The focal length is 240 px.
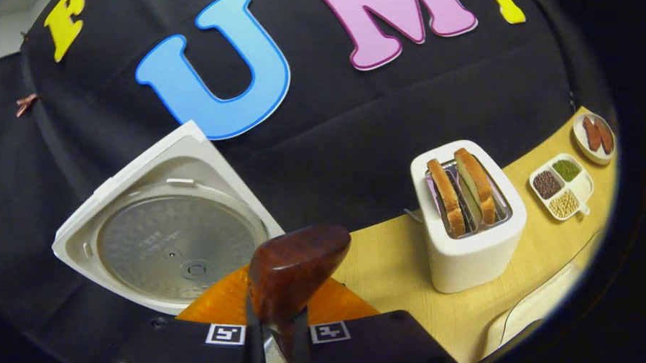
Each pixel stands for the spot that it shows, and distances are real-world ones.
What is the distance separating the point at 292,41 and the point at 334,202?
405 millimetres

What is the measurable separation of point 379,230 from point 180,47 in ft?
1.98

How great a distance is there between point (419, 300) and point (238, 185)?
13.65 inches

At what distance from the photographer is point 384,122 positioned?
451mm

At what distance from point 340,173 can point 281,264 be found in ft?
1.45

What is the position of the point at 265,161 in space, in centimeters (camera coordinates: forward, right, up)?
(48.0, -12.2, 4.8)

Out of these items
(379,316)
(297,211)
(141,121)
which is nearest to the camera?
(379,316)

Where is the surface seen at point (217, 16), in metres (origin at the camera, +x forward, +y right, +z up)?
(0.299, -0.184, 0.361)

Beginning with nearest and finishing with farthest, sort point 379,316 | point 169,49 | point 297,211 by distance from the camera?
point 379,316
point 169,49
point 297,211

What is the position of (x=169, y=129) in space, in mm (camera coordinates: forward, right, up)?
(399, -321, 121)

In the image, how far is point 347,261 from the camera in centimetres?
45.4

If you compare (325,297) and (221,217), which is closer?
(325,297)

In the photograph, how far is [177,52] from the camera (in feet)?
1.05

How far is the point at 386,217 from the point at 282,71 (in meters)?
0.47

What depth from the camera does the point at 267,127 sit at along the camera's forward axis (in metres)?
0.44

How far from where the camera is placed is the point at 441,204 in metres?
0.27

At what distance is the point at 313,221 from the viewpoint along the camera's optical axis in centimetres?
56.5

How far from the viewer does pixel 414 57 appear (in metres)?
0.38

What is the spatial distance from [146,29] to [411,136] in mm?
643

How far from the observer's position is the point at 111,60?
0.27 metres

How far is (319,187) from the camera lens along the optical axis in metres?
0.52

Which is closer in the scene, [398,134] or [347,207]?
[398,134]

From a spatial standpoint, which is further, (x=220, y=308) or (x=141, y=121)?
(x=141, y=121)
